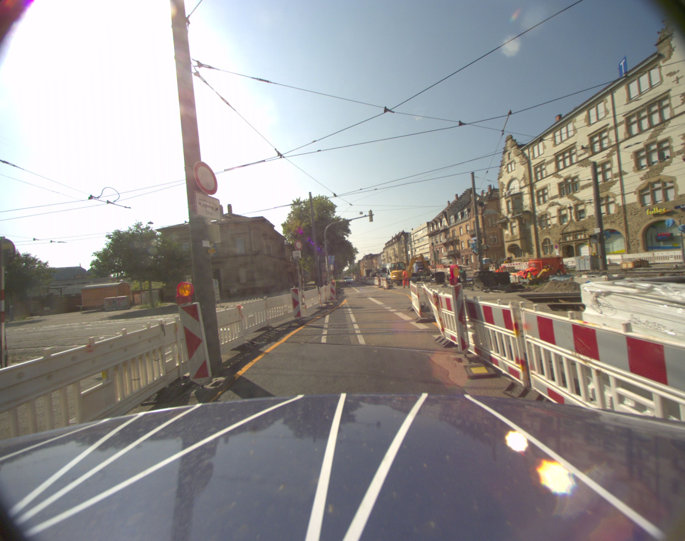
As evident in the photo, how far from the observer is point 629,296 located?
901 cm

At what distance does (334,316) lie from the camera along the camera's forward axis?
10.3 m

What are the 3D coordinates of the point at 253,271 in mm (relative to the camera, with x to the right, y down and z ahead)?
(-11994, -215, 31989)

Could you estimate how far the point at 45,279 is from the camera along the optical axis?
2454 cm

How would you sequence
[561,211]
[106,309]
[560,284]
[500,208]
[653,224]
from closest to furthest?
[560,284] → [653,224] → [106,309] → [561,211] → [500,208]

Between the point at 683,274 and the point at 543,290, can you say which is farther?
the point at 683,274

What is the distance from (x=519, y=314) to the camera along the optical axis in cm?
756

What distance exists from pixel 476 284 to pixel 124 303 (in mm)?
33918

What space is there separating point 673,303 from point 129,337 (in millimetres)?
14304

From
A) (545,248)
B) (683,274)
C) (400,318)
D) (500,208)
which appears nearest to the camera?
(400,318)

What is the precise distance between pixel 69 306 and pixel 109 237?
14.9 metres

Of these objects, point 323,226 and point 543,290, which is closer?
point 543,290

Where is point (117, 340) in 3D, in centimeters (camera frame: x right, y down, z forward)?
(-878, 262, 932)

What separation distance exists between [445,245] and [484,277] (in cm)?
5658

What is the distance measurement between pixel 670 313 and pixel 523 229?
149 ft

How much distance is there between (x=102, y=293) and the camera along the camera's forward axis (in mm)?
27714

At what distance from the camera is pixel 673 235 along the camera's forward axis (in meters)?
22.1

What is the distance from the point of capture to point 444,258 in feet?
224

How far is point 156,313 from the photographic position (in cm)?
2006

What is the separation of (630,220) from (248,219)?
4303 cm

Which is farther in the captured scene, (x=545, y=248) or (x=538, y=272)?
(x=545, y=248)

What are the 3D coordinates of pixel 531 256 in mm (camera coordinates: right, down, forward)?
(29105, -2508, 37355)

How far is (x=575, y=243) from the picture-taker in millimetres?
30614
